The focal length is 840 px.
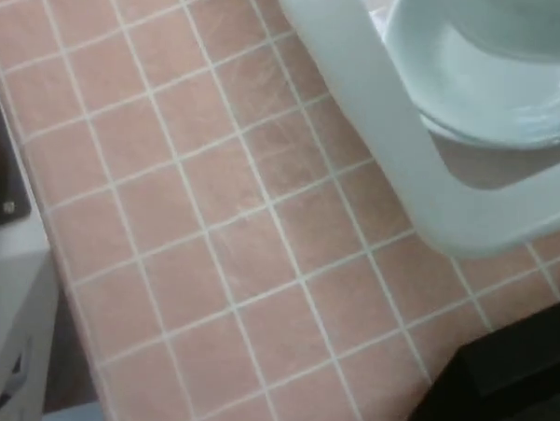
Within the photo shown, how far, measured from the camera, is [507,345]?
15.54 inches

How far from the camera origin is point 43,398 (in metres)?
0.597

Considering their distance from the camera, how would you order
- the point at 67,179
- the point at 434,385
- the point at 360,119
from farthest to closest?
the point at 67,179, the point at 434,385, the point at 360,119

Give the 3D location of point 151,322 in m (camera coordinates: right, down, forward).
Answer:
(-0.069, 0.060, 0.462)

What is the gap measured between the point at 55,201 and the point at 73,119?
5.1cm

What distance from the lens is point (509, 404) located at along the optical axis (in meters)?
0.401

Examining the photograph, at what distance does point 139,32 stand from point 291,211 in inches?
5.91

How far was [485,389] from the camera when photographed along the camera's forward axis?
15.36 inches

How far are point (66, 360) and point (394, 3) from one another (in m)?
0.312

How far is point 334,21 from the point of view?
33.2cm

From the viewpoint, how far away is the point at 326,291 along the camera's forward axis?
44.9 centimetres

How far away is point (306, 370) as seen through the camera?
438mm

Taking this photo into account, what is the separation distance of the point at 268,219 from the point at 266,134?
0.051 metres

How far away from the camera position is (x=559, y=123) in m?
0.416

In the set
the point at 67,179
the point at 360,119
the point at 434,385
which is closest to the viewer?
the point at 360,119

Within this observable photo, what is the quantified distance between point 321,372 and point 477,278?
0.095 metres

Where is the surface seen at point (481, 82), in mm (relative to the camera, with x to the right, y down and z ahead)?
(109, -69, 450)

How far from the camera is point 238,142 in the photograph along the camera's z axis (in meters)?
0.486

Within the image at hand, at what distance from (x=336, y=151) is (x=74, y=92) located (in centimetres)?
16.2

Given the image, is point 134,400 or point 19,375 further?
point 19,375

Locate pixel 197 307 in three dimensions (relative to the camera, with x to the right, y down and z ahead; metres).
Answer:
(-0.044, 0.052, 0.460)

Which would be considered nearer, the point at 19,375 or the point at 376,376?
the point at 376,376

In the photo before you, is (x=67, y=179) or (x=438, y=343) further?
(x=67, y=179)
